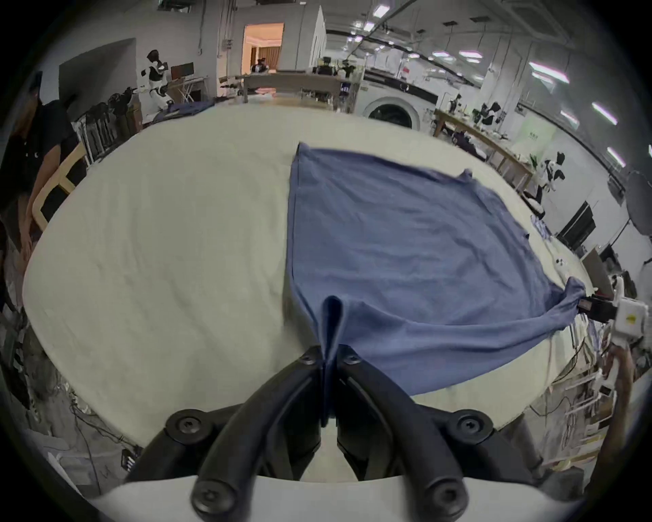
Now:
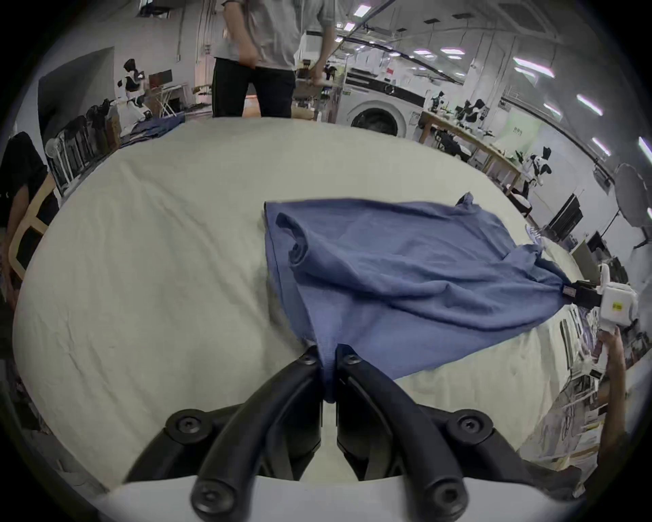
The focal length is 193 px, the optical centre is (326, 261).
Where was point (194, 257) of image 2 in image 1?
[235, 184]
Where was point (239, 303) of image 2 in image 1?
[271, 209]
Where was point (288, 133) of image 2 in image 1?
[309, 116]
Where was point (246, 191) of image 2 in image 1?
[278, 150]
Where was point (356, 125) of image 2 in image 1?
[372, 118]
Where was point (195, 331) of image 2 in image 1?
[230, 225]
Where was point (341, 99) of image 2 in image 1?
[358, 94]
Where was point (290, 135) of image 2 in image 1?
[312, 119]
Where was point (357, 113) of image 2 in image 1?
[373, 108]
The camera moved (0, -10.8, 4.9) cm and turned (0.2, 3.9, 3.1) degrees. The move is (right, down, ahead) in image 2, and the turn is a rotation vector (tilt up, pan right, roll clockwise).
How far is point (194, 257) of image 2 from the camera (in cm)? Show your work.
In image 1: (235, 184)
Lens distortion: too large to triangulate
Depth ≈ 20.9 cm
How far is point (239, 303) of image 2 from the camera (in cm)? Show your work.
In image 1: (271, 209)
Lens distortion: too large to triangulate
Depth ≈ 18.9 cm
